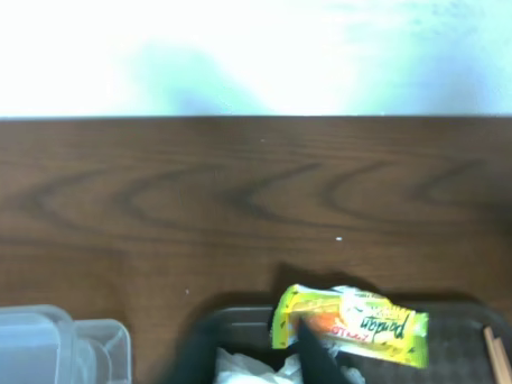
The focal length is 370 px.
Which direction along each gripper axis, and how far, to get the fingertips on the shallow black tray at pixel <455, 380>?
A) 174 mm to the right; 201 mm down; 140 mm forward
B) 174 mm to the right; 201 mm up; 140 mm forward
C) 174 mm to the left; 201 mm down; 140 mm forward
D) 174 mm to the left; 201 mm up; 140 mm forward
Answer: A)
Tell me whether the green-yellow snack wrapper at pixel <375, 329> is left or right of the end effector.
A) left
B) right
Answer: B)
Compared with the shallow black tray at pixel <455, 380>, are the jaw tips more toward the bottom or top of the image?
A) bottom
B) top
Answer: B)
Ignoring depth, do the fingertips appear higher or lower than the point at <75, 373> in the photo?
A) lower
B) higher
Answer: B)
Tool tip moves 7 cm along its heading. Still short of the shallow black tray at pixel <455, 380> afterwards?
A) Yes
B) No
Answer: A)
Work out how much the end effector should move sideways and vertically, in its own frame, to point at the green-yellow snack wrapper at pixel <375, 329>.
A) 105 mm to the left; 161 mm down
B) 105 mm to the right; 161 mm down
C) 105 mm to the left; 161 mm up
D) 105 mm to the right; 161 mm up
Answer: B)
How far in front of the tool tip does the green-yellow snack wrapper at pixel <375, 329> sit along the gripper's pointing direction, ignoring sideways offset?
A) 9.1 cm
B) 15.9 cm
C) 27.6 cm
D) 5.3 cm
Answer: B)
